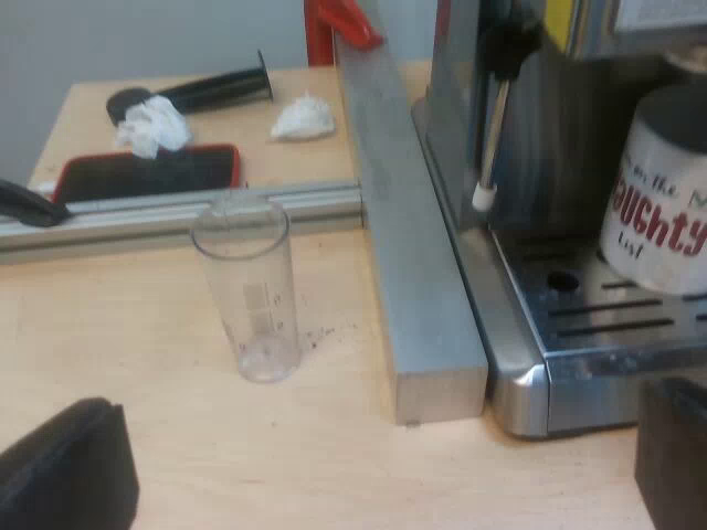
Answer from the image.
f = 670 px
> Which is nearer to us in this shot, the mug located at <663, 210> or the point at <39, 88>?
the mug located at <663, 210>
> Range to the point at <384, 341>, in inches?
around 16.1 inches
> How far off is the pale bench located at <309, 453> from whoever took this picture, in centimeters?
around 38.3 centimeters
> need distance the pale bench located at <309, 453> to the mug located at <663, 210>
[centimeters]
around 23.3 centimeters
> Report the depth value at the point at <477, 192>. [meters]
around 0.414 meters
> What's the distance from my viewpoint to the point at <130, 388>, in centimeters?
around 42.0 centimeters
